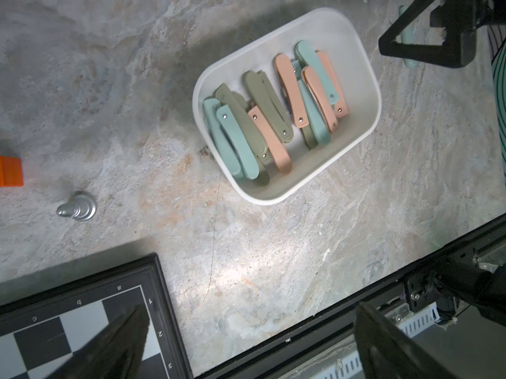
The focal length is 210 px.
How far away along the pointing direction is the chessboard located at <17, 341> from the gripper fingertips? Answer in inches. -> It's 2.4 in.
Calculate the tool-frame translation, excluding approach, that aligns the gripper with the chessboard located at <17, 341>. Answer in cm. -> It's 22.7 cm left and 12.7 cm down.
